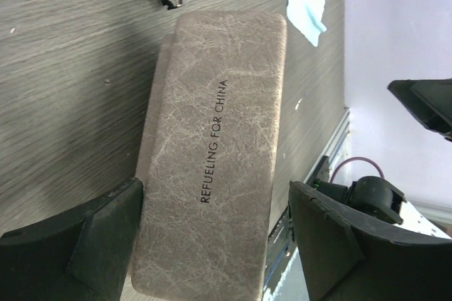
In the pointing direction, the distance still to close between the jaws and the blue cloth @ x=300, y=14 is 13.0 inches.
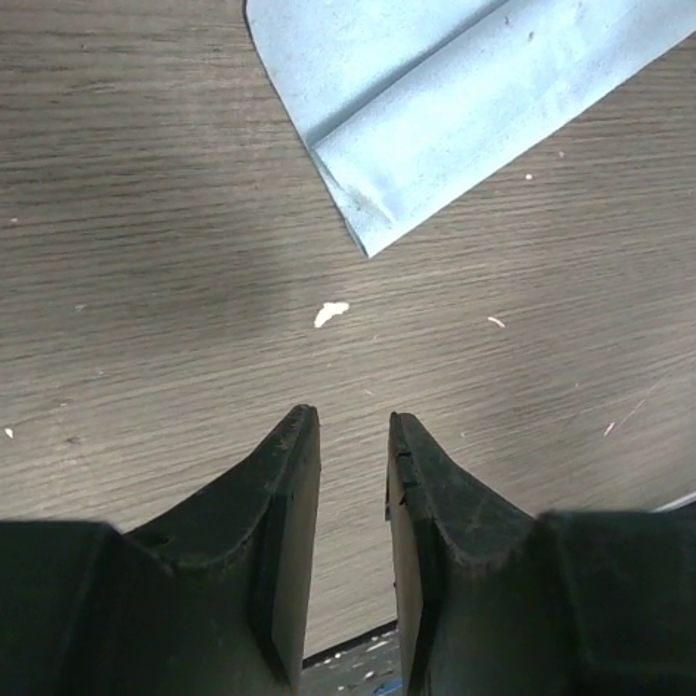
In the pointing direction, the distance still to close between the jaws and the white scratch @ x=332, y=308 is 1.4 inches.
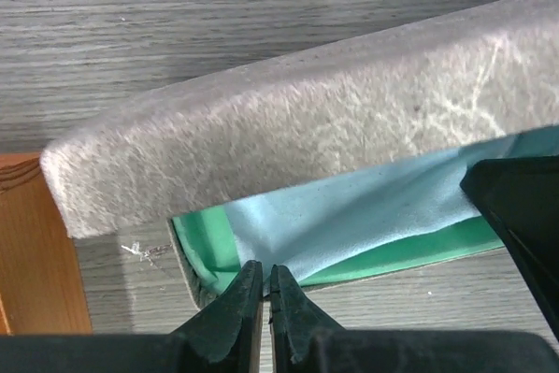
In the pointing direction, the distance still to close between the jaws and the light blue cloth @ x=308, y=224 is 0.7 inches.
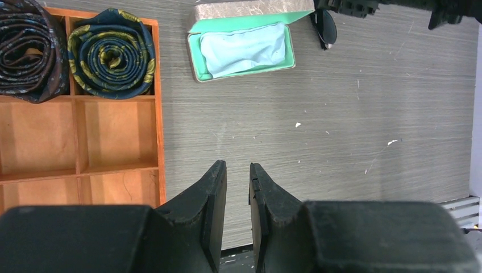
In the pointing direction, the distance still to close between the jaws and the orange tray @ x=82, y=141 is 3.8 inches.
